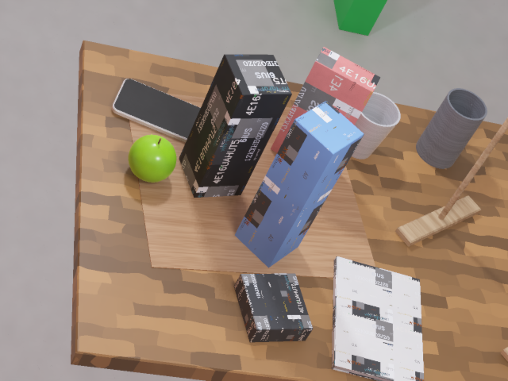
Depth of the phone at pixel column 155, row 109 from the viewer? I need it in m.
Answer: 1.71
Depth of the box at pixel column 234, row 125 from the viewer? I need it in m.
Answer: 1.54
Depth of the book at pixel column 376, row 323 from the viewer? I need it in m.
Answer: 1.59
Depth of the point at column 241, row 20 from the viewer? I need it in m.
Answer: 3.35
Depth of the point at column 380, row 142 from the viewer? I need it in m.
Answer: 1.78
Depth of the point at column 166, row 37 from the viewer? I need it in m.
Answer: 3.20
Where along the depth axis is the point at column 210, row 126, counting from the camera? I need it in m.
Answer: 1.58
